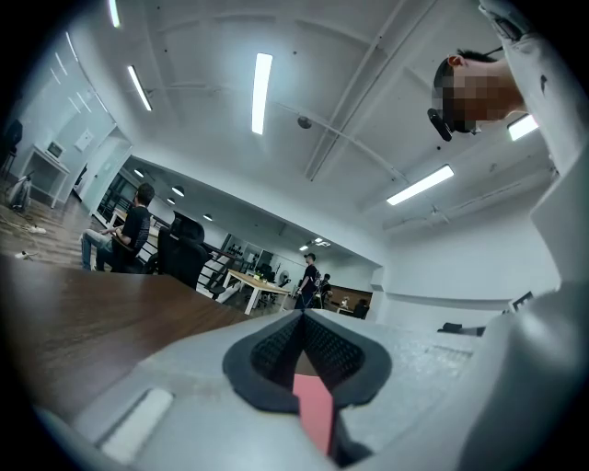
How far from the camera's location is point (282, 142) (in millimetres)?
2545

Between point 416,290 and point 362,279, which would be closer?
point 416,290

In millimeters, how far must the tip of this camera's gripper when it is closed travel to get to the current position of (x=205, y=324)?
492

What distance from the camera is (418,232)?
2686 millimetres

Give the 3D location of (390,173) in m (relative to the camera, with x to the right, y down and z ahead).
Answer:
(1.766, -1.241, 2.212)

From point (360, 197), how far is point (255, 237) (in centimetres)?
351.8

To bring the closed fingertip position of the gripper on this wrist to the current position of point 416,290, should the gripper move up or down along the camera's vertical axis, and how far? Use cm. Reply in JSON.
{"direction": "down", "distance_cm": 100.3}

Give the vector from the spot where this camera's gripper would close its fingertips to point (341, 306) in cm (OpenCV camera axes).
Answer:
(132.1, 203.4, 373.9)

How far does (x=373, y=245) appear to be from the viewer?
330.9 centimetres

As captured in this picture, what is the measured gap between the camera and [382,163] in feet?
6.620

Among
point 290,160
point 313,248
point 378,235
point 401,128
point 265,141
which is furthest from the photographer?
point 313,248

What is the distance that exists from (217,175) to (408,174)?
3905mm

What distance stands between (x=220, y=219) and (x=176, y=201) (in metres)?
2.143

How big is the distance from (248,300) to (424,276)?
420.0cm

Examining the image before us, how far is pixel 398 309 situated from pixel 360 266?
2078mm

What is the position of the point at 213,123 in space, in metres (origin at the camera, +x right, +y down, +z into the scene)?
(-2.034, -2.748, 2.434)

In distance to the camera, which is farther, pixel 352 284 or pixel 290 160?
pixel 352 284

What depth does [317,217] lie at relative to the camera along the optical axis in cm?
307.2

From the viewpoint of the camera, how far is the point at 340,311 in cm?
391.2

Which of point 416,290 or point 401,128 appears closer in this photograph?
point 401,128

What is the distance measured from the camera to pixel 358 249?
3170 millimetres

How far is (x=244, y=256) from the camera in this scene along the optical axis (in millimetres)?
4732

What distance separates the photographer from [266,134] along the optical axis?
2474 mm

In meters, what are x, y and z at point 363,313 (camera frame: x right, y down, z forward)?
(1.631, 1.890, 3.043)

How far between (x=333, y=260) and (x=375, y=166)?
4.043m

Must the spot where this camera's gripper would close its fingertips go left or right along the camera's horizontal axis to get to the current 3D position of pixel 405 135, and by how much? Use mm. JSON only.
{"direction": "right", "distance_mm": 1622}

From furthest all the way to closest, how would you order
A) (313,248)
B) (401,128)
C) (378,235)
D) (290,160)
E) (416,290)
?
1. (313,248)
2. (378,235)
3. (290,160)
4. (416,290)
5. (401,128)
